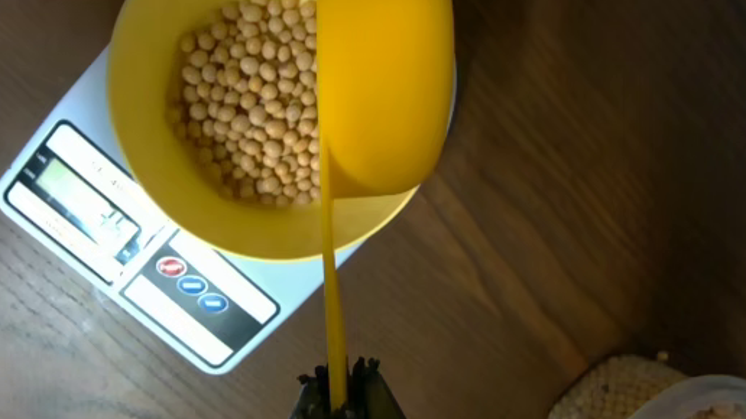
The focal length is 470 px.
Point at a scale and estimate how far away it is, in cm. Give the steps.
Pixel: (213, 299)
Edges: (45, 120), (265, 338)
Apparent size = sqrt((265 - 45)**2 + (338 - 120)**2) = 310 px
True size ~ 15.1 cm
Distance = focal length * true size / apparent size = 470 * 15.1 / 310 = 22.9 cm
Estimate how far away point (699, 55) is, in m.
0.257
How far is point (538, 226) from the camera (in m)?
0.272
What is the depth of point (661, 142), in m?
0.267
